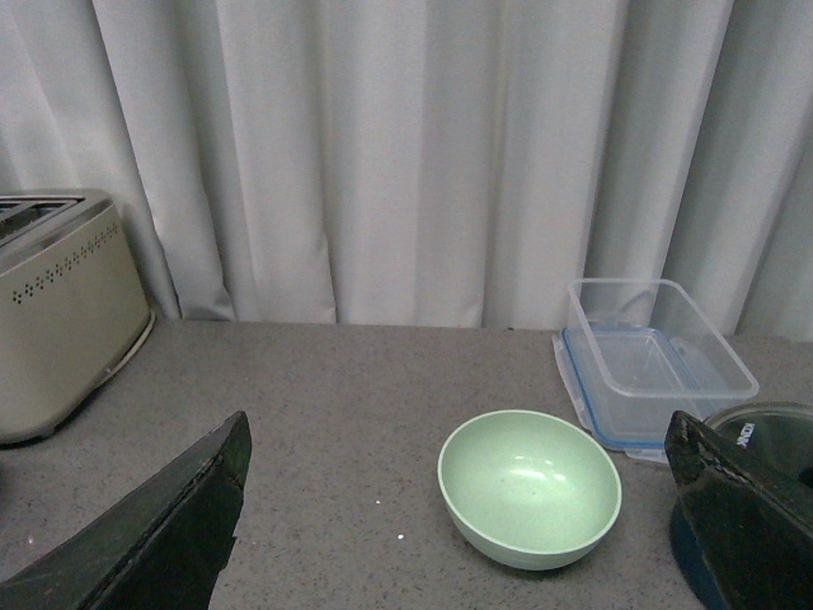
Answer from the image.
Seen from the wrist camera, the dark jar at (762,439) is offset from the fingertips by 0.27 metres right.
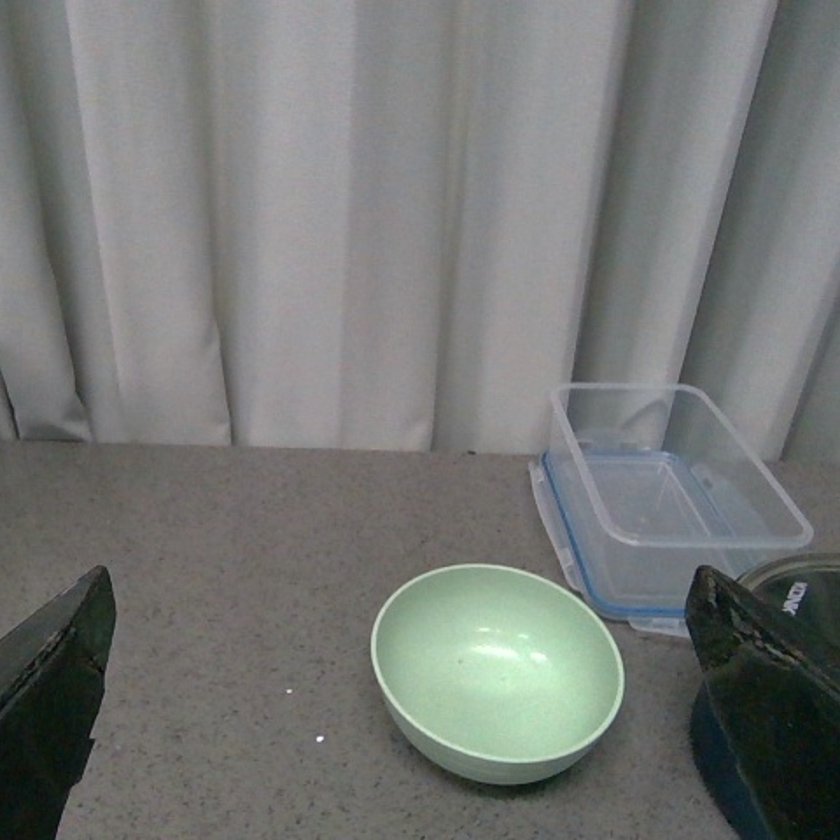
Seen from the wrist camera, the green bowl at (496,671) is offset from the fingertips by 0.09 metres right.
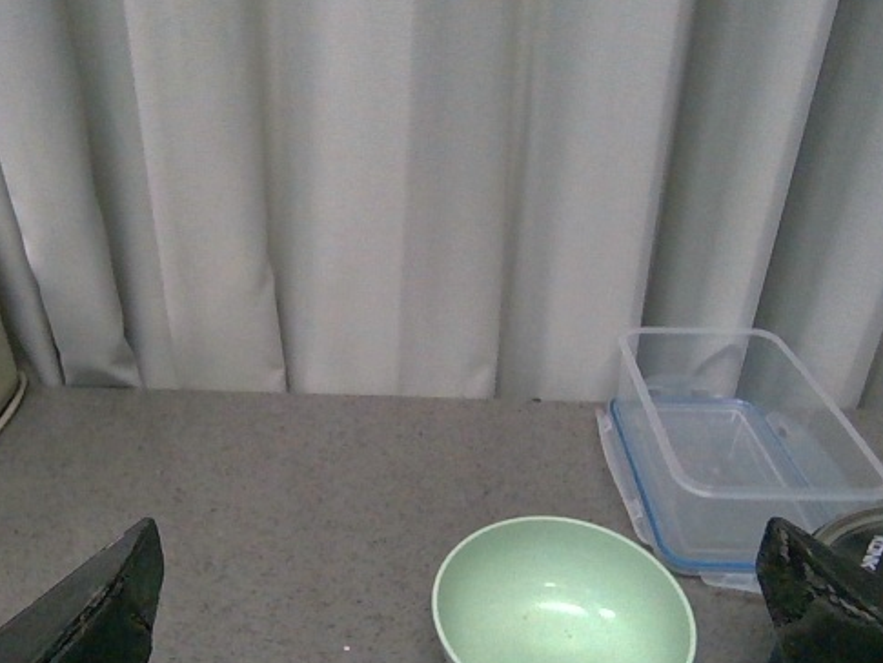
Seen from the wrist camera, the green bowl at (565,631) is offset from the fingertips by 0.10 metres right.
